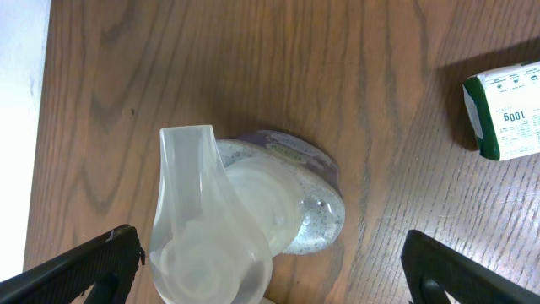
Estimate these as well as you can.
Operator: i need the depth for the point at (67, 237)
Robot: approx. 30.0 centimeters
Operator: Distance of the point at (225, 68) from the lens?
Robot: approx. 23.4 centimeters
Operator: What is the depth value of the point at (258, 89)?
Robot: approx. 22.9 centimeters
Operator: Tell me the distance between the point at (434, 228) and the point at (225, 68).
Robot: approx. 21.1 centimeters
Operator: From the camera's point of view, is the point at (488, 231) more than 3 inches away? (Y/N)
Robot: Y
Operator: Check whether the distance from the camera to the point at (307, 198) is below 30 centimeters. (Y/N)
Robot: Y
